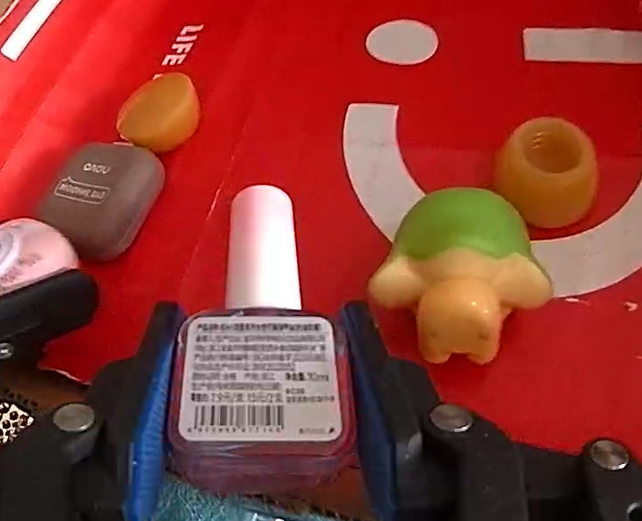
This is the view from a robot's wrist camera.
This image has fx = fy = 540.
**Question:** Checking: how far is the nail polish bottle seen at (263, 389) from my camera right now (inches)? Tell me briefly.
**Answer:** The distance from the camera to the nail polish bottle seen at (263, 389) is 3.8 inches.

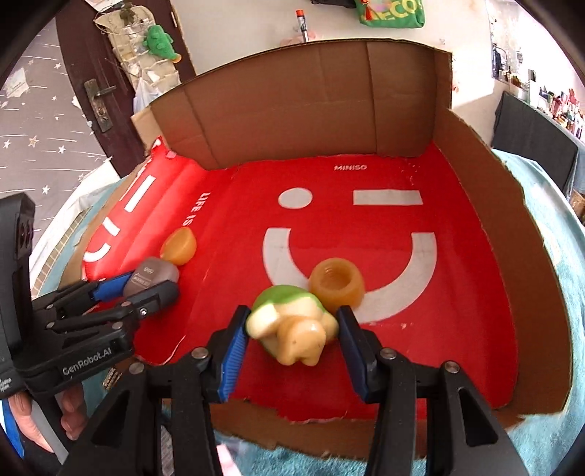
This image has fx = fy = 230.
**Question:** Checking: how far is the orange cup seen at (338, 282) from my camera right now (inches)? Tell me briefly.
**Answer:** The distance from the camera to the orange cup seen at (338, 282) is 5.2 inches.

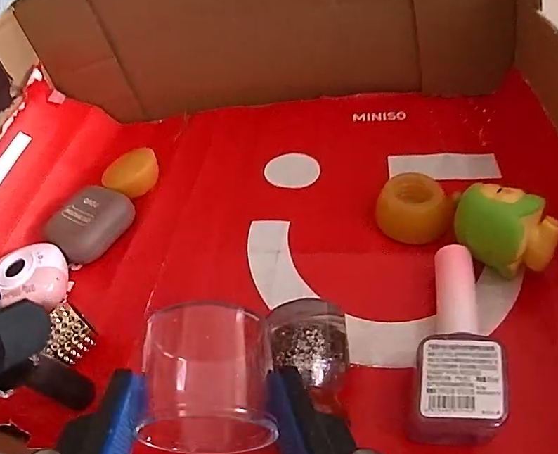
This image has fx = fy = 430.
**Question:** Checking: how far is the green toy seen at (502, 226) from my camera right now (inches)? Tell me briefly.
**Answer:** The distance from the camera to the green toy seen at (502, 226) is 6.2 inches.

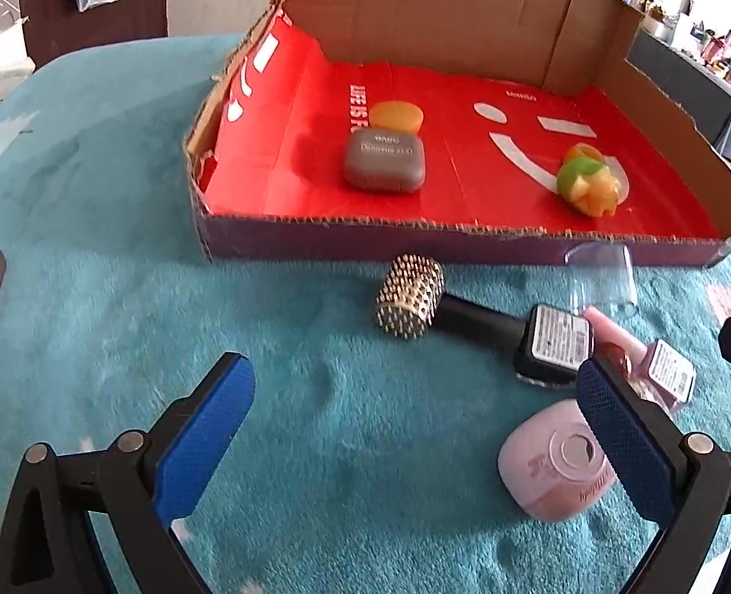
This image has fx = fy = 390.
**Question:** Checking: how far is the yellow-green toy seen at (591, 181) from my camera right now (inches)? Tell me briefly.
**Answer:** The distance from the camera to the yellow-green toy seen at (591, 181) is 8.5 inches.

